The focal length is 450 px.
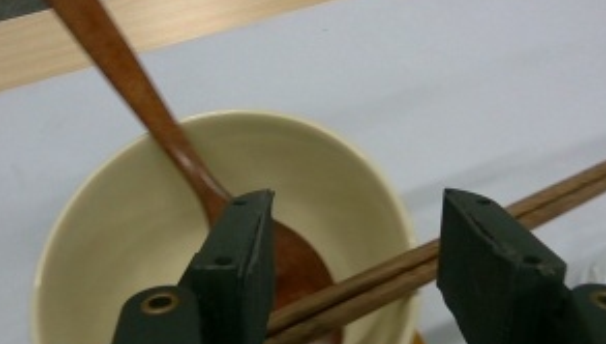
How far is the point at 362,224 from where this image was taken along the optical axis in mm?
169

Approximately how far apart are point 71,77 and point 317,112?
0.15 m

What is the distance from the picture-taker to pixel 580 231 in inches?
8.41

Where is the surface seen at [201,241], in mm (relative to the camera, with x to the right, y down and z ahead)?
(-45, 31, 199)

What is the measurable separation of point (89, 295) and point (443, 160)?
17.7cm

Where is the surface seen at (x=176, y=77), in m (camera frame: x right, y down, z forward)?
(-0.076, -0.056, 0.276)

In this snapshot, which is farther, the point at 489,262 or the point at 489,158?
the point at 489,158

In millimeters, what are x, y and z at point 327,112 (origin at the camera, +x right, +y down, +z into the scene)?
(15, -33, 258)

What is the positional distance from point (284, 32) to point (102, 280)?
0.19 m

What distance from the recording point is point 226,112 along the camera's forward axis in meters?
0.17

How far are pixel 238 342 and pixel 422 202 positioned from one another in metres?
0.17

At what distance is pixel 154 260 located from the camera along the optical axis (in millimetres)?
188

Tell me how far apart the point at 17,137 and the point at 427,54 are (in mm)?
244

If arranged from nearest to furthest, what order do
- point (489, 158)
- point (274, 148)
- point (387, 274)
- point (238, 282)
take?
point (238, 282), point (387, 274), point (274, 148), point (489, 158)

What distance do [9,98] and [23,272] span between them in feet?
0.38

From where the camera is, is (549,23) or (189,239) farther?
(549,23)

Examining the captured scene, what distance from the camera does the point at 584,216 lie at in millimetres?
217

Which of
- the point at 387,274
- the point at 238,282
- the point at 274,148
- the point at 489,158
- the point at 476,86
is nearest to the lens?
the point at 238,282

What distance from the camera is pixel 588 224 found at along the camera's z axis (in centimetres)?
21.5

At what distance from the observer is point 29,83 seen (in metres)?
0.28

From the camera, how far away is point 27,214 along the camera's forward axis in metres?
0.23

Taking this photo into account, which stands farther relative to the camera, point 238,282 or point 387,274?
point 387,274

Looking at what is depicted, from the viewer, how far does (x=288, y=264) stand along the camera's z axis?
0.17 m
